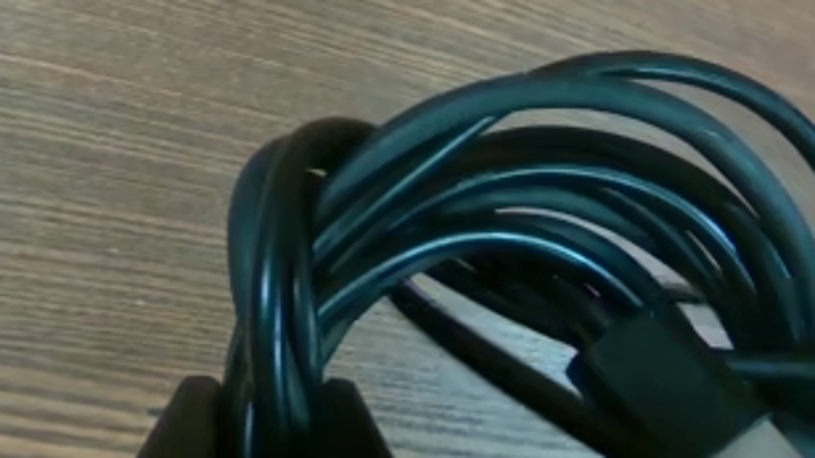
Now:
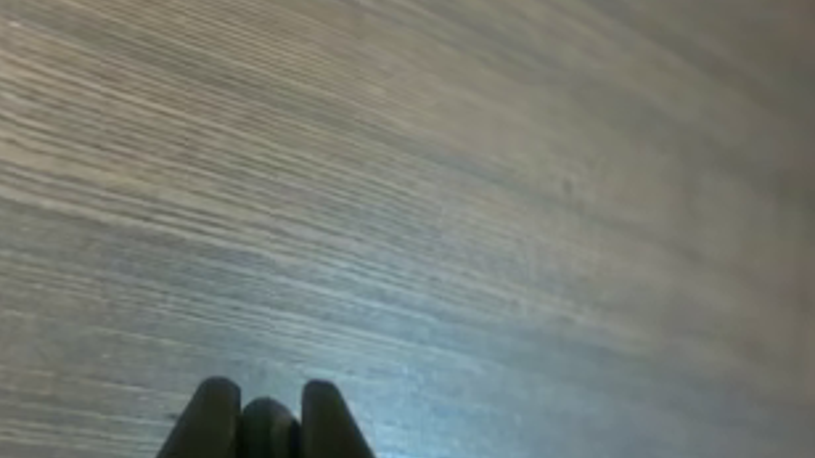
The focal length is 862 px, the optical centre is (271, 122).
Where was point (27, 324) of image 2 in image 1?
[153, 41]
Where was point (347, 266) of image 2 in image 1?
[503, 6]
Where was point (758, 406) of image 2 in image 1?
out of view
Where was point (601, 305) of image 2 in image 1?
[814, 73]
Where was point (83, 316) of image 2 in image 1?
[211, 37]
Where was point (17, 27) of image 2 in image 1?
out of view
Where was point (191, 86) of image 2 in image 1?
out of view
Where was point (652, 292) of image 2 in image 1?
out of view
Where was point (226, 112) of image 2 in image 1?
out of view
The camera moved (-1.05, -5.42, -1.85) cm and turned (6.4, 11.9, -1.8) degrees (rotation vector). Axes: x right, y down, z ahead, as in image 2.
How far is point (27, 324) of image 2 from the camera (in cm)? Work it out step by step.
Match in image 1: (153, 41)
Lens distortion: small
Corrected for the turn = (153, 41) rotated by (-6.4, -11.9, 1.8) degrees = (-35, 129)
Disparity in y = 129 − 324 = -195 px
Pixels from centre = 129 − 122 = 7 px
Depth = (focal length × move down − pixels from centre × move ahead) ÷ disparity = (862 × (-5.42) − 7 × (-1.85)) ÷ (-195) = (-4672.04 − (-12.95)) ÷ (-195) = -4659.09 ÷ (-195) = 23.9 cm
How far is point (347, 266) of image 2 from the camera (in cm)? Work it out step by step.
Match in image 1: (503, 6)
Lens distortion: small
Corrected for the turn = (503, 6) rotated by (-6.4, -11.9, 1.8) degrees = (319, 110)
Disparity in y = 110 − 266 = -156 px
Pixels from centre = 110 − 122 = -12 px
Depth = (focal length × move down − pixels from centre × move ahead) ÷ disparity = (862 × (-5.42) − (-12) × (-1.85)) ÷ (-156) = (-4672.04 − 22.2) ÷ (-156) = -4694.24 ÷ (-156) = 30.1 cm
